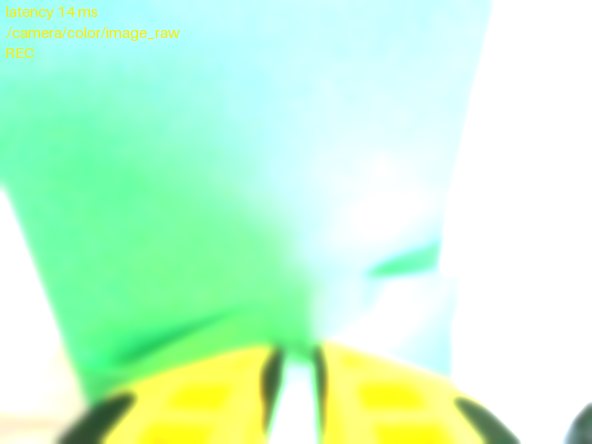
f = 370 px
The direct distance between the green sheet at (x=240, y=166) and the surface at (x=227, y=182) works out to 0.4 cm.
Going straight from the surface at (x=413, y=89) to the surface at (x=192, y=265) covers 6.3 cm.
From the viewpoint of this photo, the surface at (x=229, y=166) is 6.8 cm away.
